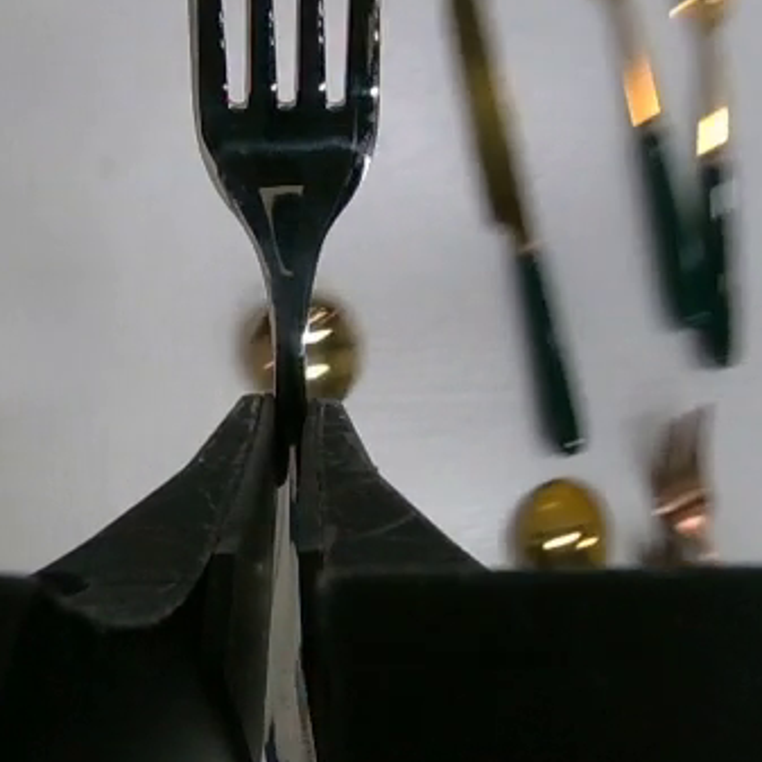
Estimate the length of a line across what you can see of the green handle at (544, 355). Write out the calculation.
Actual size: about 8.0 cm
Endpoints: (520, 252), (568, 452)
Size in the image = sqrt((568 - 520)^2 + (452 - 252)^2) = 206 px
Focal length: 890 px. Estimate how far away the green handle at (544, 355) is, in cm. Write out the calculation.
Depth = focal length * actual size / size in the image = 890 * 8.0 / 206 = 34.6 cm
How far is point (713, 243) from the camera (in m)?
0.354
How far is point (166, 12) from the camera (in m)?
0.292
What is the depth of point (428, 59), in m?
0.319
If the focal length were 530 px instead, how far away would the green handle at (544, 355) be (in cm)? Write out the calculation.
Depth = focal length * actual size / size in the image = 530 * 8.0 / 206 = 20.6 cm
